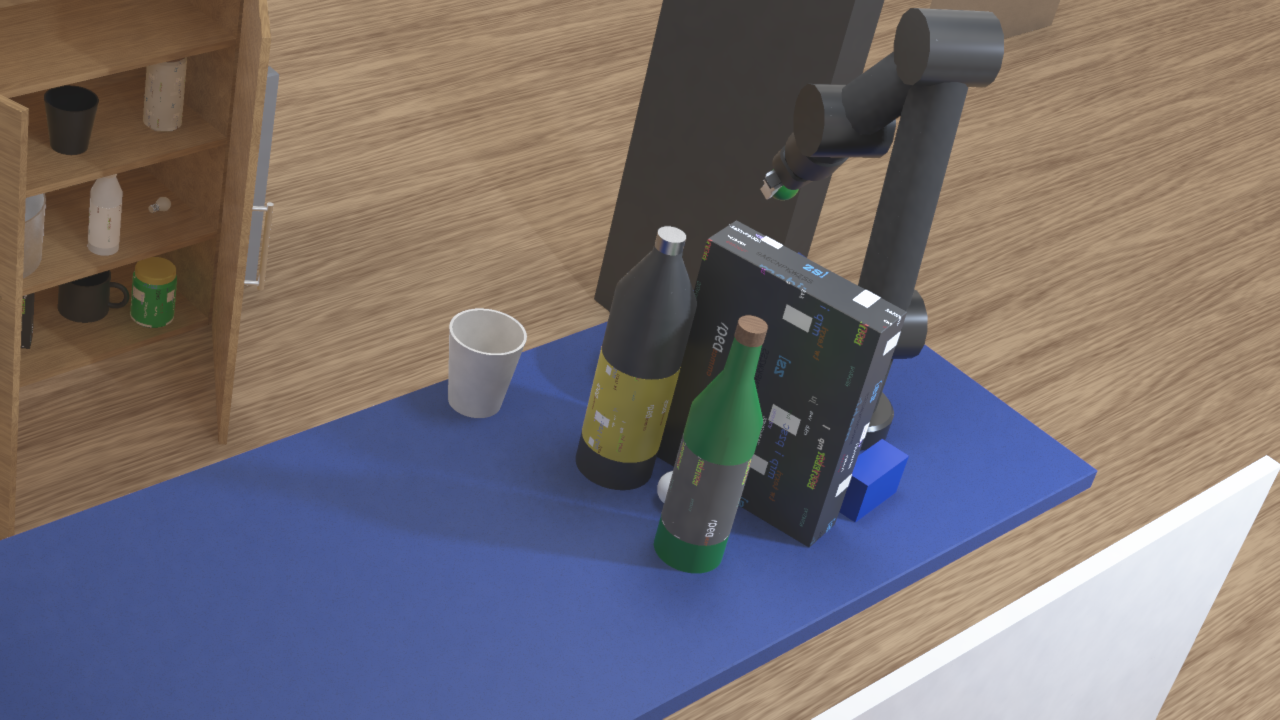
Operator: I'm trying to tell which is farther from the camera, the box at (795, 374) or the spot at pixel (154, 281). Reply in plain English.
Robot: Given the box at (795, 374) and the spot at pixel (154, 281), the farther one from the lens is the spot at pixel (154, 281).
Operator: I'm trying to tell which is farther from the camera, the spot at pixel (1004, 66) or the bottle at (638, 367). Reply in plain English.
Robot: Given the spot at pixel (1004, 66) and the bottle at (638, 367), the farther one from the lens is the spot at pixel (1004, 66).
Operator: I'm trying to tell which is farther from the camera, the block at (873, 479) or the spot at pixel (162, 364). Reply in plain English.
Robot: Given the block at (873, 479) and the spot at pixel (162, 364), the farther one from the lens is the spot at pixel (162, 364).
Operator: I'm trying to tell which is farther from the camera, the spot at pixel (793, 495) or the spot at pixel (430, 353). Reply in plain English.
Robot: Given the spot at pixel (793, 495) and the spot at pixel (430, 353), the farther one from the lens is the spot at pixel (430, 353).
